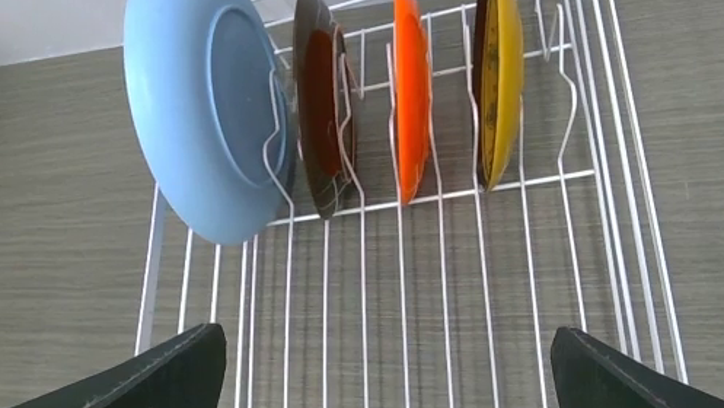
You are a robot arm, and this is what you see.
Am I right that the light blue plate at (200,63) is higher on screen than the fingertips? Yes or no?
Yes.
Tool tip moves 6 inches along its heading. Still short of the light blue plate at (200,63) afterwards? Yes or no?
yes
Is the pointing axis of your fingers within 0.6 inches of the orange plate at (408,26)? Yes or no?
no
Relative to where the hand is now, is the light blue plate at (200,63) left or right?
Confirmed: left.
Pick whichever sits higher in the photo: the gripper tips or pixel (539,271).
Pixel (539,271) is higher in the photo.
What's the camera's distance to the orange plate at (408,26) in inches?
Maybe 12.8 inches.
